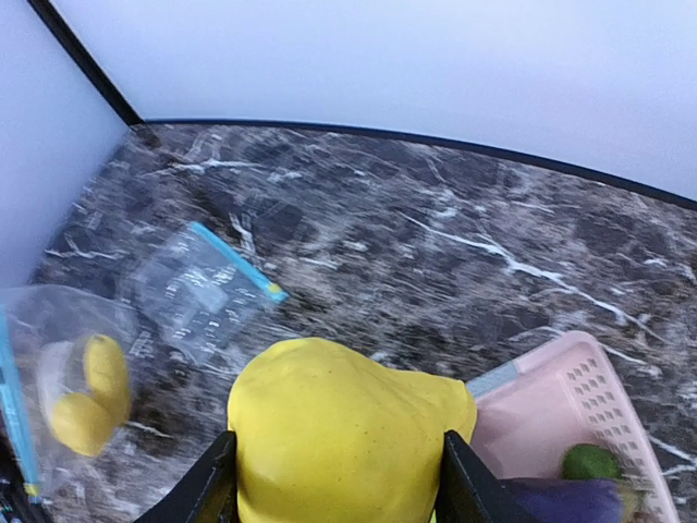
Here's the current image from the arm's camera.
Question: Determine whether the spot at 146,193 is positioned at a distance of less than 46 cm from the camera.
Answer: no

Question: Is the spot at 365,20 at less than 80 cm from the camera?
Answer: yes

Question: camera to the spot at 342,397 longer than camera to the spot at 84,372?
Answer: no

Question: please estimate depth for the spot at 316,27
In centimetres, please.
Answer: 40.6

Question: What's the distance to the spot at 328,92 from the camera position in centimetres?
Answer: 50.1

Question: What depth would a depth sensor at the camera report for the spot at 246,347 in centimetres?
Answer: 39.6

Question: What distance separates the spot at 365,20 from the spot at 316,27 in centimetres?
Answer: 7.0

